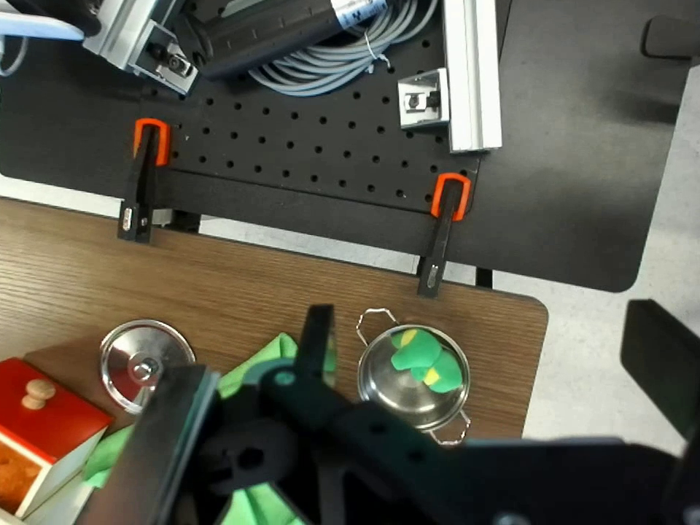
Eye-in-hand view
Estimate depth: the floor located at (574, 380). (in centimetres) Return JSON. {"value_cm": 116.5}
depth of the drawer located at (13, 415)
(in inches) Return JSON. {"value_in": 18.5}
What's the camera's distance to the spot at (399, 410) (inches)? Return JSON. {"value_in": 19.3}
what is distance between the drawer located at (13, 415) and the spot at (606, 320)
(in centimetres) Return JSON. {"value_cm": 108.4}
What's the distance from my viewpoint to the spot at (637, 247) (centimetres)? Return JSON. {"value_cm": 45.0}
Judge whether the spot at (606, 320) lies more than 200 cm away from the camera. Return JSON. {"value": false}
